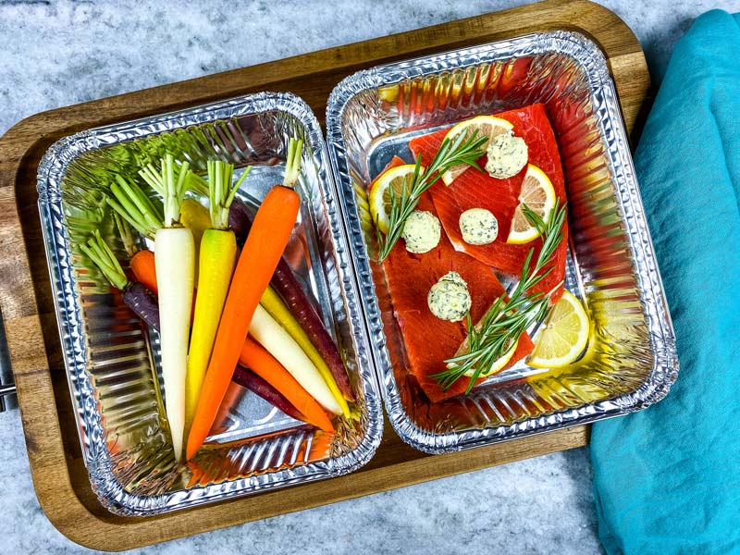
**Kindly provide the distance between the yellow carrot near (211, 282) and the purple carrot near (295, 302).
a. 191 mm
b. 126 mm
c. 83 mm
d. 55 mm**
c.

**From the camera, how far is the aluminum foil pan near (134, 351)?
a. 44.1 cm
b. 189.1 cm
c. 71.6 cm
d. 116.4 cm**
c.

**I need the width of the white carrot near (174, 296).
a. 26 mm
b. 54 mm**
a.

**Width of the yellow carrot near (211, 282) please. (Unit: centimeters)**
2.7 cm

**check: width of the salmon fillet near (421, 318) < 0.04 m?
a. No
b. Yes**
a.

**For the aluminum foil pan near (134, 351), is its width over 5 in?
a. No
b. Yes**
b.

